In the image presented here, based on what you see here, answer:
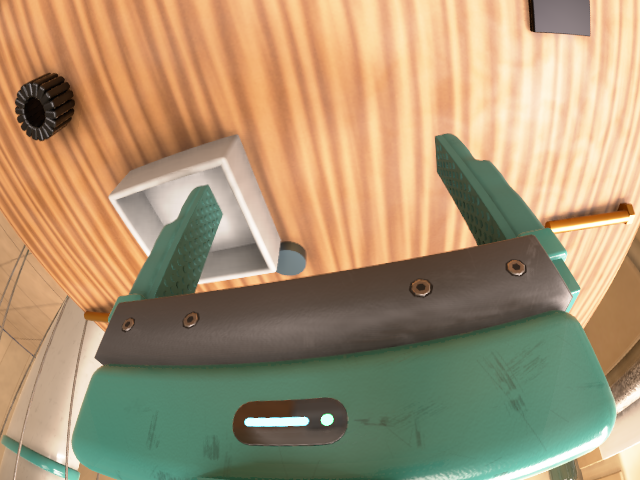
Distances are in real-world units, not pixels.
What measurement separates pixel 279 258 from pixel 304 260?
0.019 meters

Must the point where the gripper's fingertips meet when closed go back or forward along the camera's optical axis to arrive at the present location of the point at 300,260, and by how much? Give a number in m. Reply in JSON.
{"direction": "forward", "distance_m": 0.093}

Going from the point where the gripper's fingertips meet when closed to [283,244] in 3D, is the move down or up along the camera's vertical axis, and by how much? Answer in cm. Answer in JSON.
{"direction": "down", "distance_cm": 3.4}

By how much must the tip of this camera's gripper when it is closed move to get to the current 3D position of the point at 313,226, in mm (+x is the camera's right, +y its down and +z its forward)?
(-5, 21, 84)

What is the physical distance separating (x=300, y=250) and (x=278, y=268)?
0.079 feet

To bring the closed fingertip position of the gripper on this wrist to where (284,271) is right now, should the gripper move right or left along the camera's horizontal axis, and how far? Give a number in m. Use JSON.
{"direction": "left", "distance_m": 0.029}

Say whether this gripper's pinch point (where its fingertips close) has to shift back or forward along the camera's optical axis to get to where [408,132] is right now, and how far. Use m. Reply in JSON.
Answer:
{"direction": "forward", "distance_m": 0.036}

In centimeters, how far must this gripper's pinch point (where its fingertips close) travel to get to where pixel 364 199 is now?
7.5

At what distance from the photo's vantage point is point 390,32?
0.477ft

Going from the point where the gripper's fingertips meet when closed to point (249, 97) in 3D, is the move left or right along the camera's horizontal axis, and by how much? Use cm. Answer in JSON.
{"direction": "left", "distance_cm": 4.2}

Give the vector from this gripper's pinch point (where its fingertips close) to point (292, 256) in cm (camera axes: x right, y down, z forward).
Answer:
(-2.1, 4.3, 9.0)

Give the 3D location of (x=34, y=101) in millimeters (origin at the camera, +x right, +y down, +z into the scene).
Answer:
(-198, -96, 144)

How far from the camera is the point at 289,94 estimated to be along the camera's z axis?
17.0 cm

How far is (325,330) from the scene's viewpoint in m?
0.058

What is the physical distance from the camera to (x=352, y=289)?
0.064 metres

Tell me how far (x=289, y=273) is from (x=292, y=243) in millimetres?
26

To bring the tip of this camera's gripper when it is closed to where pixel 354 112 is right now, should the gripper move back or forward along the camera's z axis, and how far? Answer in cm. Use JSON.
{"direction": "forward", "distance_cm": 2.8}

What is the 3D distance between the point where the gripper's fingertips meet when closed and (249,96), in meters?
0.070

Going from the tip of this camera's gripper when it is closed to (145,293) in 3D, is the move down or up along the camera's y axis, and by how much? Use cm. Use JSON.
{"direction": "down", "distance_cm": 4.9}

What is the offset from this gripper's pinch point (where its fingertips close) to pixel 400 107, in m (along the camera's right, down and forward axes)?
(0.047, -0.048, 0.025)
